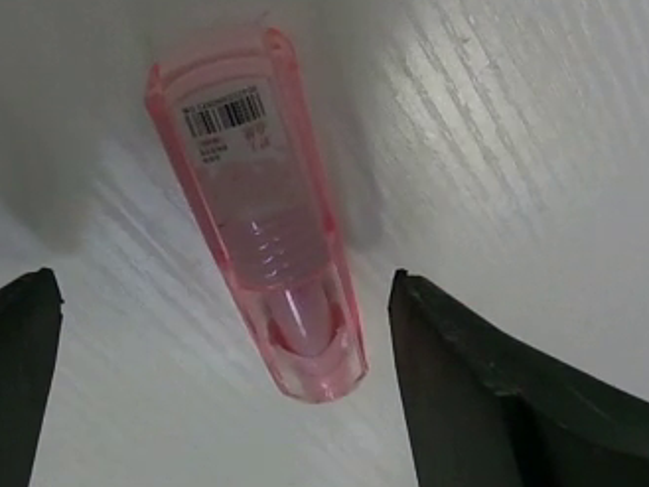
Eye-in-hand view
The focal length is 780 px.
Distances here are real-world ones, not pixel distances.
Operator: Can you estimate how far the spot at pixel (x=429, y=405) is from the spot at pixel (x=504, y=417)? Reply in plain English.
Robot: That's roughly 1.4 inches.
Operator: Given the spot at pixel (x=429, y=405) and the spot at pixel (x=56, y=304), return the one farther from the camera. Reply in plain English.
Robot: It would be the spot at pixel (x=56, y=304).
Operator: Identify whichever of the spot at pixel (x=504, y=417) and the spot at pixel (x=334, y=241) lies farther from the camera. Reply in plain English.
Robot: The spot at pixel (x=334, y=241) is the more distant one.
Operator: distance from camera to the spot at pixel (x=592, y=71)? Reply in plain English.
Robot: About 5.7 inches from the camera.
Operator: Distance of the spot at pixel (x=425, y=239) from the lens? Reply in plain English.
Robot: Maybe 6.4 inches.
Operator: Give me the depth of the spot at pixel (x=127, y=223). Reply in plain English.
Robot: 6.0 inches, roughly.
